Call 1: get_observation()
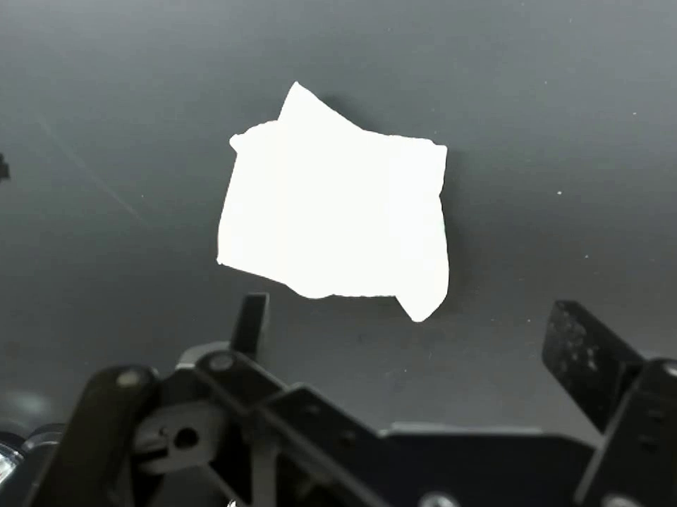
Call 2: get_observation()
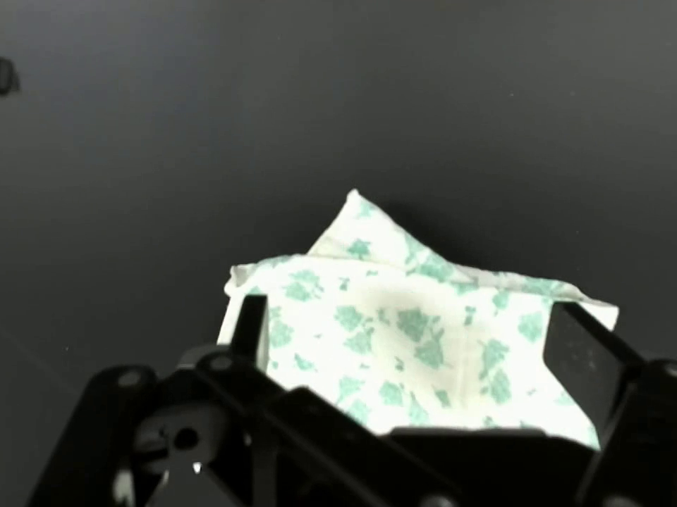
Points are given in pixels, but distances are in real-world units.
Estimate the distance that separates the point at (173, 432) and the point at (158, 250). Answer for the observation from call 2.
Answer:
Close to 6 in.
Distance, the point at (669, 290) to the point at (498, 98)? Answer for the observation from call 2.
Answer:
Roughly 5 in in a straight line.
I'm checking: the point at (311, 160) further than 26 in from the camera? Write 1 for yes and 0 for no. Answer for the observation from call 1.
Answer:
0
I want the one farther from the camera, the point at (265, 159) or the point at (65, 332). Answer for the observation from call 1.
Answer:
The point at (65, 332).
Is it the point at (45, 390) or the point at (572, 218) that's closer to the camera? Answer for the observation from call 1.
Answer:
I'd say the point at (572, 218).
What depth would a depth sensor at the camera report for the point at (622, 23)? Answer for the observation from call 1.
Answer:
Close to 15 in.
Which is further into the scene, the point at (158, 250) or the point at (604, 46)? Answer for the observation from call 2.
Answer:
My answer is the point at (158, 250).
